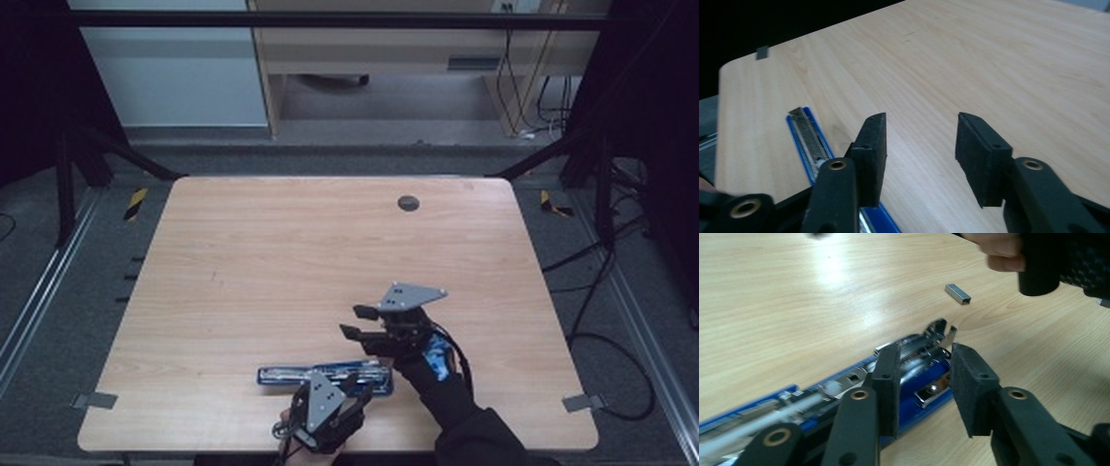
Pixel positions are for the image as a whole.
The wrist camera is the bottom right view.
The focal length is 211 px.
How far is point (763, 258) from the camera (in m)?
0.27
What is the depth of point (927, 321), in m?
0.21
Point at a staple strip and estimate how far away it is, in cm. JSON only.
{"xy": [958, 294], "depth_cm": 24.4}
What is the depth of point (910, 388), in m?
0.13
